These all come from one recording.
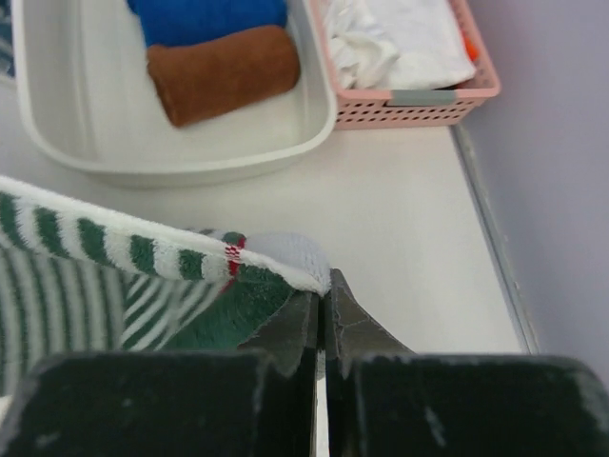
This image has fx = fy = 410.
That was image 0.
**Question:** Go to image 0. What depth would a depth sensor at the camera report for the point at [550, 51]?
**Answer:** 17.3 inches

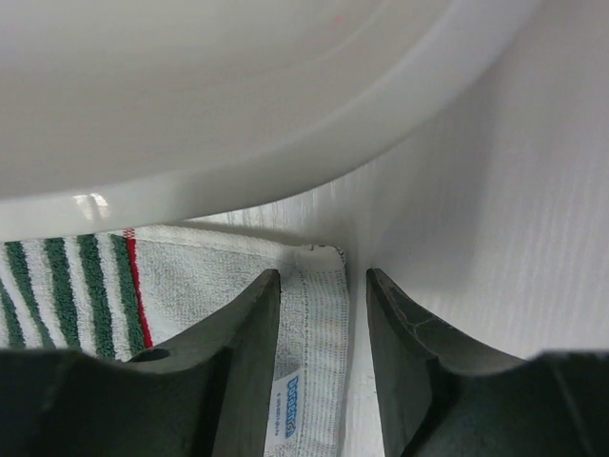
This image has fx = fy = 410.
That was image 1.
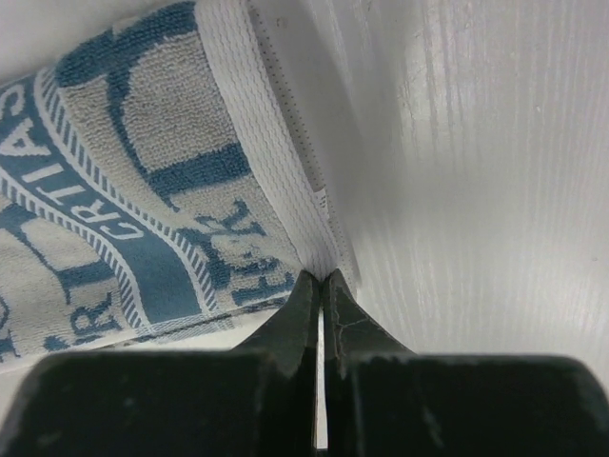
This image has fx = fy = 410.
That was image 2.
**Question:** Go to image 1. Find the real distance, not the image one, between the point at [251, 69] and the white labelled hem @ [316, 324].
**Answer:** 3.8 inches

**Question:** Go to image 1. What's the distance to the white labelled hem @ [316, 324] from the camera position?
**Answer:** 6.5 inches

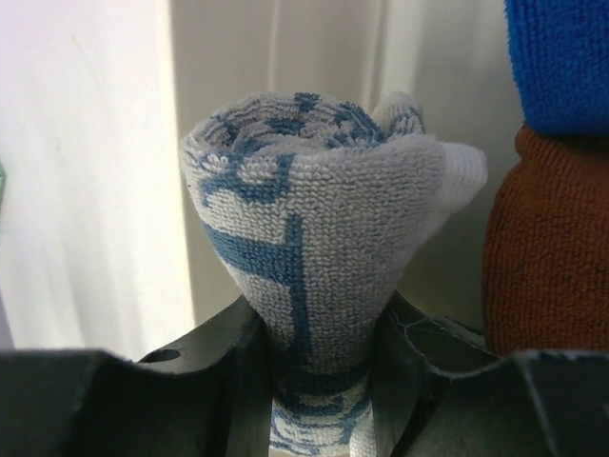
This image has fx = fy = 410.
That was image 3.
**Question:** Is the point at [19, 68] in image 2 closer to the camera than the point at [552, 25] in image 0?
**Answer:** Yes

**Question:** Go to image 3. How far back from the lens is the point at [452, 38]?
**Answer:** 5.8 inches

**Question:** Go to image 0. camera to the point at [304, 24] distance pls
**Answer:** 17.9 inches

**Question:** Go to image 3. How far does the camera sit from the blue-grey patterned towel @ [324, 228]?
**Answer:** 3.3 inches

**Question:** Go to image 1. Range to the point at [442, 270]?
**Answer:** 5.7 inches

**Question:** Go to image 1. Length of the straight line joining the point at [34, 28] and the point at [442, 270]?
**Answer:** 6.4 inches

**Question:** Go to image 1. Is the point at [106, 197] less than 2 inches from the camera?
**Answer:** No

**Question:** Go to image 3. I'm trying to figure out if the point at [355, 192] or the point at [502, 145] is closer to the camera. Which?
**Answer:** The point at [355, 192]

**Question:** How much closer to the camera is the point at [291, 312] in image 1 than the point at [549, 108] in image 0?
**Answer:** 11.1 inches

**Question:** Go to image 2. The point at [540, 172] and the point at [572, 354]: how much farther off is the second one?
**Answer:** 2.1 inches

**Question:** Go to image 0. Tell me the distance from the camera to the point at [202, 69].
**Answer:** 16.1 inches

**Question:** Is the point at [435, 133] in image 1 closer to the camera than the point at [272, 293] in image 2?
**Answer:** Yes

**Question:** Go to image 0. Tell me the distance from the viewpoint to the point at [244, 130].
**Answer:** 18.3 inches

